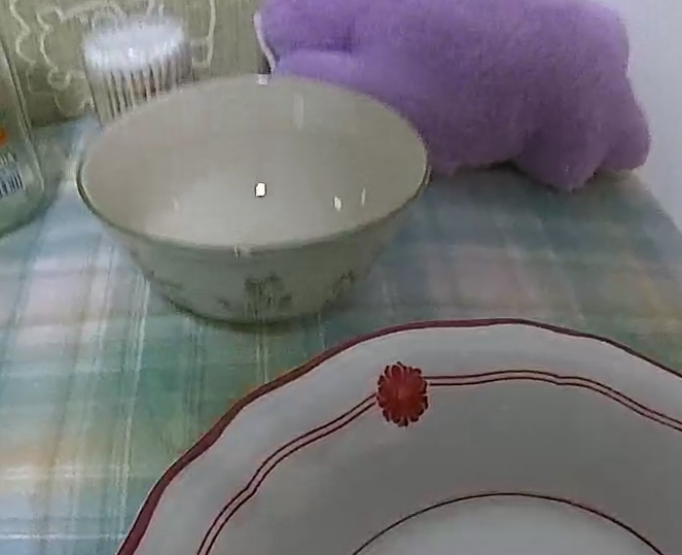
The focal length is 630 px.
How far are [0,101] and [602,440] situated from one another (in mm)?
275

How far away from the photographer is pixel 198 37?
0.375 m

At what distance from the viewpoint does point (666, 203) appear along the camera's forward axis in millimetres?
501

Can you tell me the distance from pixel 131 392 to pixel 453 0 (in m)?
0.252

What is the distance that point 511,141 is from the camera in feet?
1.107

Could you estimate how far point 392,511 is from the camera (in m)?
0.128

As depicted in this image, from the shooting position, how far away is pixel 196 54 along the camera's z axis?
383 millimetres

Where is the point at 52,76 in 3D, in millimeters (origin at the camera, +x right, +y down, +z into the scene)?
(-176, -142, 371)

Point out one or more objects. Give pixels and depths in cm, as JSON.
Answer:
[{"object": "purple plush toy", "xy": [459, 56], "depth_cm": 31.3}, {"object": "white plate", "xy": [500, 457], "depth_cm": 13.6}, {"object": "large floral bowl", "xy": [253, 210], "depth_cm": 26.7}]

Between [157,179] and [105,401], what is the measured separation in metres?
0.091

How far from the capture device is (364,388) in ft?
0.421

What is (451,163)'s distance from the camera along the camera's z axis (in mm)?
339

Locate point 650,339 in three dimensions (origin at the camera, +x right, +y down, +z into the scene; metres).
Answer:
(0.145, 0.019, 0.272)

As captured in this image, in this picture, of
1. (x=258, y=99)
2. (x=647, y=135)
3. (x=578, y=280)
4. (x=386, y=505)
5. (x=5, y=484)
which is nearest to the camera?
(x=386, y=505)

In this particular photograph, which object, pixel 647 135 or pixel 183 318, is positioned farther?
pixel 647 135

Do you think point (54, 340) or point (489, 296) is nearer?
point (54, 340)

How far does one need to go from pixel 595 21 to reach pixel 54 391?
1.125 ft

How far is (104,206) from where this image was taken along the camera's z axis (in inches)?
8.19
